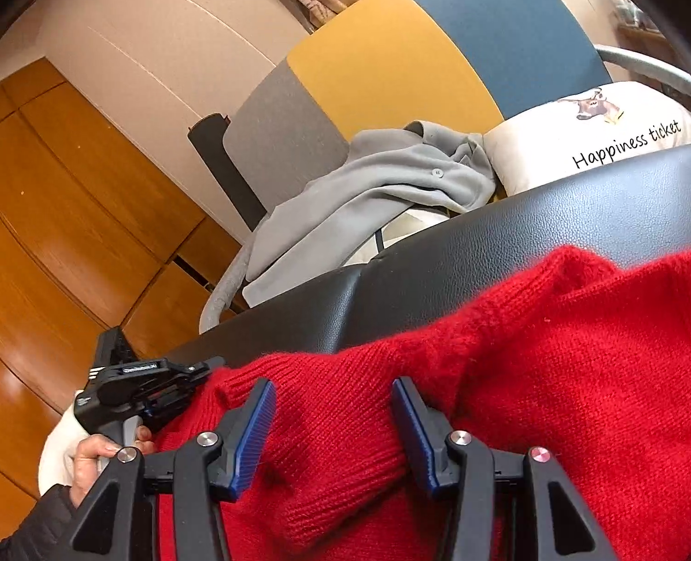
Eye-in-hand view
Which is further into the scene, the surface at x=547, y=221 or the surface at x=547, y=283?
Answer: surface at x=547, y=221
Give me the direct distance from the surface at x=385, y=386 to the surface at x=172, y=147. In cm, please. No need to be exact. Number only.
Answer: 143
Tell me the distance between the camera and the surface at x=385, y=386. In cm, please. No need to be exact. Number only.
Answer: 11
Need to know how much deeper the surface at x=215, y=255 is than the surface at x=142, y=286. In cm, please. No need to be exact. Number only.
Answer: 32
Tell me how far into the scene the surface at x=271, y=257 sits, measured from the camera. In cm, please. No need to be exact. Number only.
Answer: 66
how about the surface at x=172, y=147, is it farther than 46 centimeters from the camera
(Y/N)
Answer: Y.
How far do you reckon the surface at x=271, y=257 is from the surface at x=142, y=286 (cm)? No need to be exact. Number only.
Answer: 70
What distance is there between the surface at x=215, y=255 and the surface at x=547, y=283 (cm)? No need to be exact. Number only.
Answer: 136
